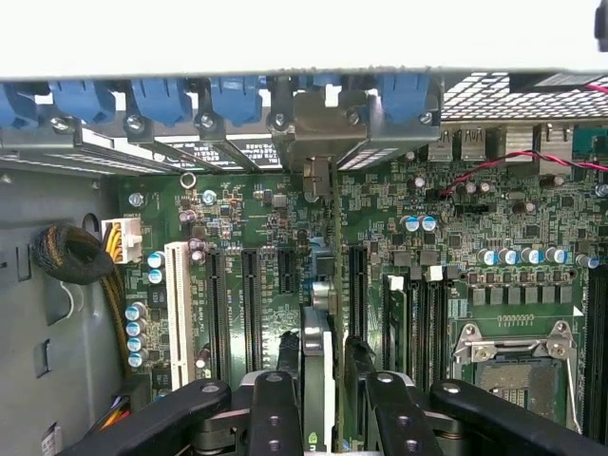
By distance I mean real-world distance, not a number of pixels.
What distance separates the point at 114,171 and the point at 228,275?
0.267 ft

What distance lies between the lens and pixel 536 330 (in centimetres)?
22.3

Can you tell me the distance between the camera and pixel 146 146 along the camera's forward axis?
0.369 ft

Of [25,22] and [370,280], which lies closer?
[25,22]

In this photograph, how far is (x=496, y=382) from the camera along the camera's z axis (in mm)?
224

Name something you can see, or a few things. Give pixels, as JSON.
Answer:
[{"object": "gpu", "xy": [319, 322]}]

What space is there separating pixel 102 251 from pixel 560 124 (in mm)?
234

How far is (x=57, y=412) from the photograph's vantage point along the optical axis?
167 mm

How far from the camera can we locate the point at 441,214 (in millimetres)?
216

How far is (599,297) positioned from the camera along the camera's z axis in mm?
222

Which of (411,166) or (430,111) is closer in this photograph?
(430,111)

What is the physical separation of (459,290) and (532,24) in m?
0.180

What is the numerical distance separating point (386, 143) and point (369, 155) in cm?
2.4

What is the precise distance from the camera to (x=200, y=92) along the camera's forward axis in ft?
0.328

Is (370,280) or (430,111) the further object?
(370,280)

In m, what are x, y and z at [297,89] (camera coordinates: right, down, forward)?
(-0.001, -0.039, 0.101)

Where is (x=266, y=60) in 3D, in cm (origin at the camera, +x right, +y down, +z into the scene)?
(-0.6, -3.0, 6.4)

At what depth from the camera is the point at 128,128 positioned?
103 millimetres
